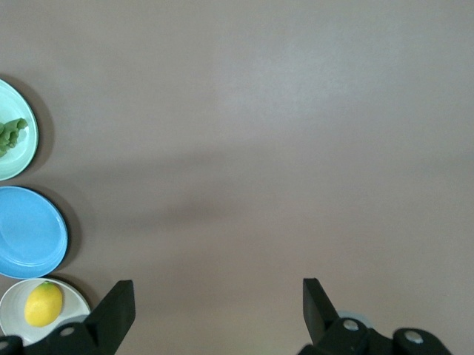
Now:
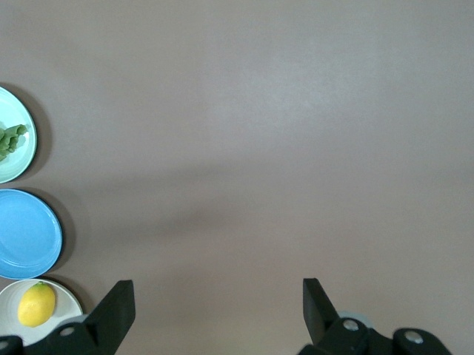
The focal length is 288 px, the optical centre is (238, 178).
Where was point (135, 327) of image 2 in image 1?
[144, 325]
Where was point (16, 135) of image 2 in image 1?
[16, 130]
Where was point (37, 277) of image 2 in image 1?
[43, 276]
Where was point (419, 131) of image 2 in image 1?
[443, 122]
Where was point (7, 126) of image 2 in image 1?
[7, 120]
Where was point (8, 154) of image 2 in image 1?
[8, 149]
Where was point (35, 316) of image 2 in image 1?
[42, 316]
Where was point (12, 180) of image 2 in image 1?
[14, 177]
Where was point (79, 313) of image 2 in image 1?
[87, 312]
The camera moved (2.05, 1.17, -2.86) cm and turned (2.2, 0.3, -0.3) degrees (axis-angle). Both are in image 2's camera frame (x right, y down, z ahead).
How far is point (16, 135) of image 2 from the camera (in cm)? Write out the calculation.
Match in image 1: (16, 130)
Lens distortion: small
Without the rotation = (16, 130) rotated by (-2.2, -0.3, 0.3) degrees = (15, 140)
Shift in y = 140 - 135 = 5 px, too small to triangulate
Depth by eye ≈ 56.1 cm
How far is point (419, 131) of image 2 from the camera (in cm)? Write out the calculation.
Match in image 1: (443, 122)
Lens distortion: small
Without the rotation = (443, 122) rotated by (-2.2, -0.3, 0.3) degrees = (440, 135)
Shift in x = 440 - 419 = 21 px
Pixels from centre = 440 - 238 = 202 px
Depth = (focal length · move right - pixels from centre · move ahead) / shift = (288 · 2.05 - 202 · (-2.86)) / 21 = (590.4 - (-577.72)) / 21 = 1168.12 / 21 = 55.6 cm
